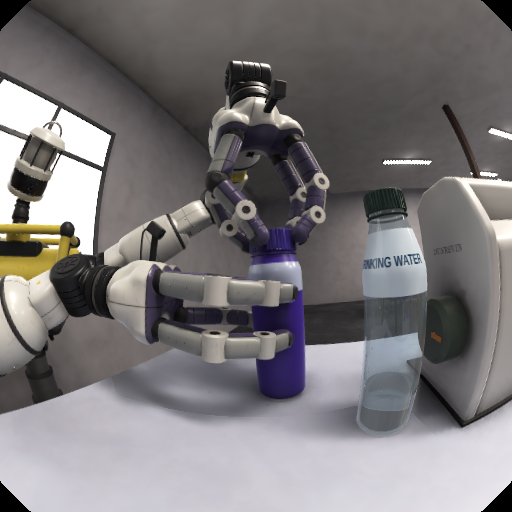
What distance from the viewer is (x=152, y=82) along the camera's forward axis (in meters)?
1.443

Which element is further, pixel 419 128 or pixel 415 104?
pixel 419 128

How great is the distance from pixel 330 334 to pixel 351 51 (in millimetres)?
3476

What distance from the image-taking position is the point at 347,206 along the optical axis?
16.993 feet

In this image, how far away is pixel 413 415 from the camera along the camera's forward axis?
0.135 metres

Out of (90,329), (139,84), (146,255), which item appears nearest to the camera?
(146,255)

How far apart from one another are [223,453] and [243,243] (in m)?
0.273

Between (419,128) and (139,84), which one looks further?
(419,128)

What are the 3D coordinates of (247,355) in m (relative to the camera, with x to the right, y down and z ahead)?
(-0.009, 0.101, 0.193)

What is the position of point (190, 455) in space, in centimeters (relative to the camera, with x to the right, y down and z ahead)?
(-6.6, 20.2, 13.0)

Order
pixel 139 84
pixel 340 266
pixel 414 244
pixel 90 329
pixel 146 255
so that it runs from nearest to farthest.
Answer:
pixel 414 244, pixel 146 255, pixel 90 329, pixel 139 84, pixel 340 266

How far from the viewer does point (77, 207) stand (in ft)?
3.389

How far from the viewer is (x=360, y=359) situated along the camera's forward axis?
327 millimetres

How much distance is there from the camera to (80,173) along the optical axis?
1028 millimetres

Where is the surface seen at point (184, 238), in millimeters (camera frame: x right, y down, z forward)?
(-247, -61, 680)

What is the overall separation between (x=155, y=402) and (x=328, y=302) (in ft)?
17.970

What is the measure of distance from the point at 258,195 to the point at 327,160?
2.212 meters

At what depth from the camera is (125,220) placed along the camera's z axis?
150.3cm

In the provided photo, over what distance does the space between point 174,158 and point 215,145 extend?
2.358m

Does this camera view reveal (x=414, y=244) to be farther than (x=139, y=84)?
No

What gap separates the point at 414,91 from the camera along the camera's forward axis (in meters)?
1.432

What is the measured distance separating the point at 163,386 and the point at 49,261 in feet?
1.812

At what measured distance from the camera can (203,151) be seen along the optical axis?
114.85 inches
